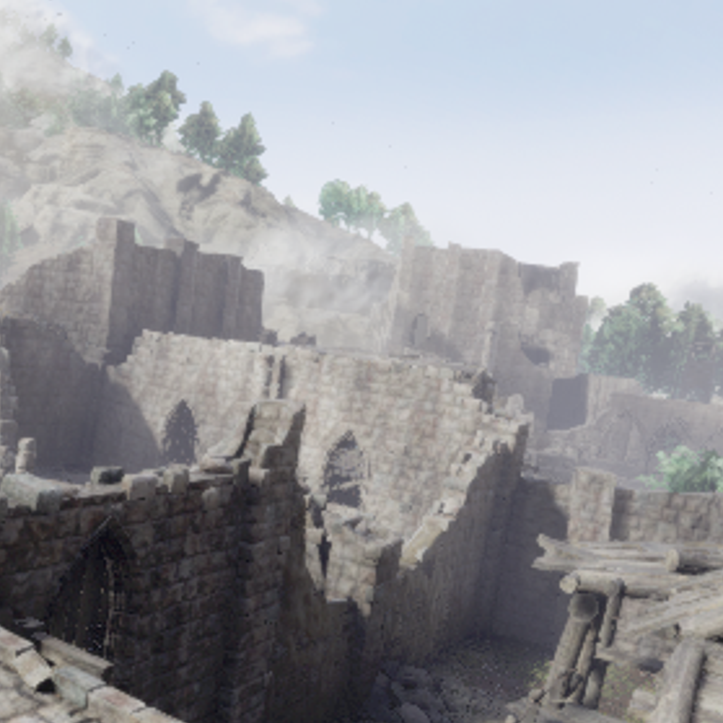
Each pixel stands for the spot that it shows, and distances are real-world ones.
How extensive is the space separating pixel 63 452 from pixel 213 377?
846 centimetres

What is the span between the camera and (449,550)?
26043mm

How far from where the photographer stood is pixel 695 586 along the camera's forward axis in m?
14.4

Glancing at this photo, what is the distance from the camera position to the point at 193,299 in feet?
145

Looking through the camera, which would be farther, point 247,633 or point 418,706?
point 418,706

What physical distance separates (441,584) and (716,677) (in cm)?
1501

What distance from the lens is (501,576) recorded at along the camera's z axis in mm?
30078

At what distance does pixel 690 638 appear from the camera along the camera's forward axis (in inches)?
463

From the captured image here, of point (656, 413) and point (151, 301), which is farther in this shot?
point (656, 413)

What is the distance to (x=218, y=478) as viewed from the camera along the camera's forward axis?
1466 cm

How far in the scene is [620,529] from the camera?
29.3 m

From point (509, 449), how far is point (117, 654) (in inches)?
726

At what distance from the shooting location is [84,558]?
1224 cm

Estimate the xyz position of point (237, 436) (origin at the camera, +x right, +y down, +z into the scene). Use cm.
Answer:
(-262, 161, 1665)

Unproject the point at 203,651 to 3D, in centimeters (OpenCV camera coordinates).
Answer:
(-300, 549, 1489)

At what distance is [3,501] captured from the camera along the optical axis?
33.4 ft

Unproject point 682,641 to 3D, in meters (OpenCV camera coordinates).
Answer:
(4.23, 3.85, 11.71)

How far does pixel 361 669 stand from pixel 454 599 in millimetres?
7339

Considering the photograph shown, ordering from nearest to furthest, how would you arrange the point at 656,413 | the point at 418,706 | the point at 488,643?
the point at 418,706 → the point at 488,643 → the point at 656,413

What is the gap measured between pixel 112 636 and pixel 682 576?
34.4 feet

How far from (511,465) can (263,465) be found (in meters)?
15.3

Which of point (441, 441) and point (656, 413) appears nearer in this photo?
point (441, 441)

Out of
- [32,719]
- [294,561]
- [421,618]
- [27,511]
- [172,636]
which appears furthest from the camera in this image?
[421,618]
